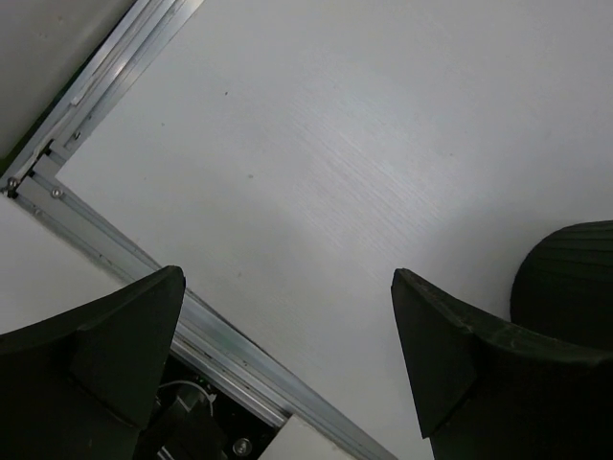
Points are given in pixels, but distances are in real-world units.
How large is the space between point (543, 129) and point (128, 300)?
1.510 ft

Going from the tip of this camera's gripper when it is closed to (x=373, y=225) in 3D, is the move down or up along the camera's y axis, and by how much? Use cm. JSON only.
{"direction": "up", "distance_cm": 2.5}

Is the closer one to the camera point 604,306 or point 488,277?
point 604,306

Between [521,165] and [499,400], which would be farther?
[521,165]

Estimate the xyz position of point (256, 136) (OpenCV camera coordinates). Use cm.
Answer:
(-4.5, -10.2, 39.6)

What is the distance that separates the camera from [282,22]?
392 mm

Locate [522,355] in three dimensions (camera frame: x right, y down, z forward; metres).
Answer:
(0.038, 0.021, 0.064)

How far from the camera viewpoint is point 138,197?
0.393 metres

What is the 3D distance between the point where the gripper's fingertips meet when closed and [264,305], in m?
0.264

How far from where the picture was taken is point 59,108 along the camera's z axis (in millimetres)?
404

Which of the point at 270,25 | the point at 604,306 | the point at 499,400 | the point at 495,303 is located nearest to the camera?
the point at 499,400

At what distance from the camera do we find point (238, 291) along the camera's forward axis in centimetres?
40.2

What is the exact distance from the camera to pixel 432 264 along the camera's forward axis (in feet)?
1.351

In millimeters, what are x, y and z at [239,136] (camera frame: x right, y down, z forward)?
(-62, -102, 395)

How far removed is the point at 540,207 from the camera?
1.360 feet

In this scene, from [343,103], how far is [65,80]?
0.303m

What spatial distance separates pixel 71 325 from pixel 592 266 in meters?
0.383

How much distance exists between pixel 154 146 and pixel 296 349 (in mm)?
263

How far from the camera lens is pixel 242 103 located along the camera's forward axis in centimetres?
39.4

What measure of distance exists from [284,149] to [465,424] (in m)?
0.344

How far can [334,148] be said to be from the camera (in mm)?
400

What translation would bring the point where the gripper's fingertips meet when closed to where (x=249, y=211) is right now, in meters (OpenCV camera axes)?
(-0.047, -0.040, 0.250)

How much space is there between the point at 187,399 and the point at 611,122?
53.9 centimetres

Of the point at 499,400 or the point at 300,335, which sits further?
the point at 300,335

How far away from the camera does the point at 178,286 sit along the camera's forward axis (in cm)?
14.7

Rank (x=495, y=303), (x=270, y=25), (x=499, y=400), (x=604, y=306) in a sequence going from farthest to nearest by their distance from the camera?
(x=495, y=303) → (x=270, y=25) → (x=604, y=306) → (x=499, y=400)

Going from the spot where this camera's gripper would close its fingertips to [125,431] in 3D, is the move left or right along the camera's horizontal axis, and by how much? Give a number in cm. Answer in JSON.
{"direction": "left", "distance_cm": 4.3}
